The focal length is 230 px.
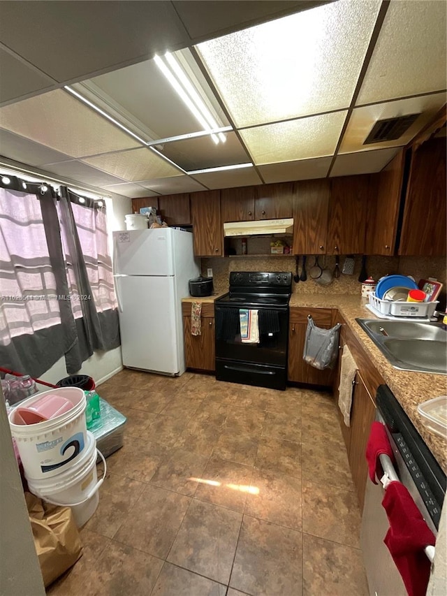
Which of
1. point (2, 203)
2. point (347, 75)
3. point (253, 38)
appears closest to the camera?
point (253, 38)

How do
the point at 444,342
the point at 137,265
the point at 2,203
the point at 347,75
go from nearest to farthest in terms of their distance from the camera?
the point at 347,75, the point at 444,342, the point at 2,203, the point at 137,265

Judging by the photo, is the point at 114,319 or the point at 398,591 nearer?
the point at 398,591

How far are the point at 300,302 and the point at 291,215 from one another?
3.09 ft

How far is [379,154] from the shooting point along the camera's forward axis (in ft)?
5.89

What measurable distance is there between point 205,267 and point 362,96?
93.1 inches

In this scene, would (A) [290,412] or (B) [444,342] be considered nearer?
(B) [444,342]

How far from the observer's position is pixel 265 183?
2.51 meters

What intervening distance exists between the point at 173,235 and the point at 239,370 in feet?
5.43

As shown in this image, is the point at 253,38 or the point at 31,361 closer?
the point at 253,38

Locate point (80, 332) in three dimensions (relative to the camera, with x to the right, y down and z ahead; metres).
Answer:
(-1.47, 0.36, 2.40)

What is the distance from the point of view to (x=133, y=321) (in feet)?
9.14

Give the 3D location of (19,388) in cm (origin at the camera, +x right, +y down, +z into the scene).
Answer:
(-137, 61, 157)

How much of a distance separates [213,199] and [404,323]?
87.3 inches

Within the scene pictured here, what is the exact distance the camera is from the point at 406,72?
1.02 metres

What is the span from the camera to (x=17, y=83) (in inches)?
41.4

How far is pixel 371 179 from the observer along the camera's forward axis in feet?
7.36

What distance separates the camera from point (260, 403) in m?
2.28

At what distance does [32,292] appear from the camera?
1956 millimetres

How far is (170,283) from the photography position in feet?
8.41

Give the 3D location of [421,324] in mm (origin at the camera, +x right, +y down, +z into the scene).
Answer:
(1235, 166, 1454)

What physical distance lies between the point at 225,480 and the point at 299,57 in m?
2.25

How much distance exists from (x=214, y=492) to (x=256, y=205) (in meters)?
2.56
